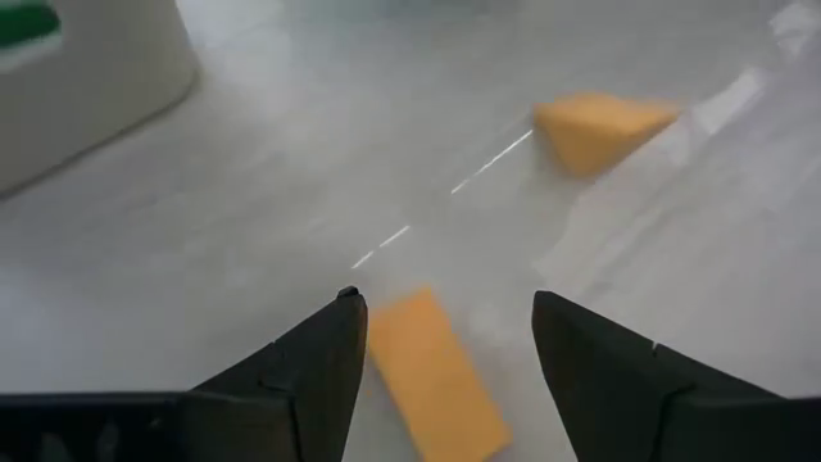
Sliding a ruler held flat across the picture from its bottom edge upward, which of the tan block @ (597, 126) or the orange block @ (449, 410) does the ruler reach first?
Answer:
the orange block
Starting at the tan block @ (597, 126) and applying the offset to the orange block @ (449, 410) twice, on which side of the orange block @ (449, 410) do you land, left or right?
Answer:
left
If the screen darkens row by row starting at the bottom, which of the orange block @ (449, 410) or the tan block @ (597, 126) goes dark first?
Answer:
the orange block
